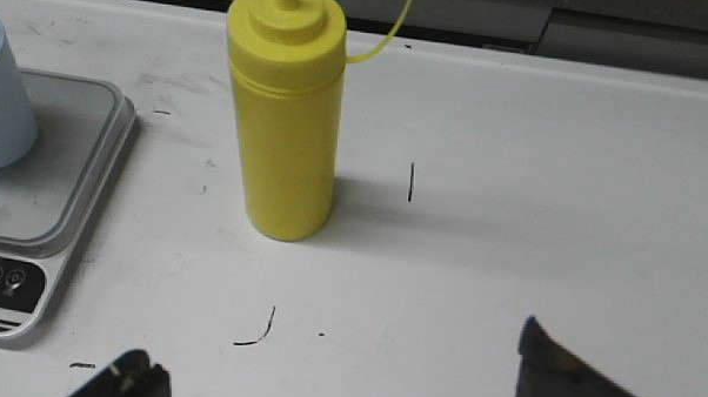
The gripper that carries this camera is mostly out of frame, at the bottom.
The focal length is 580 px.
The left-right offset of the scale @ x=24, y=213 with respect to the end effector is 19.8 centimetres to the left.
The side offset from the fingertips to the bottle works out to 2.4 centimetres to the left.
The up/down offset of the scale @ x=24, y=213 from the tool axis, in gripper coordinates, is 5.0 centimetres down.
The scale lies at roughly 37.1 centimetres from the camera.
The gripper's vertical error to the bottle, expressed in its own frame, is 6.3 centimetres up.
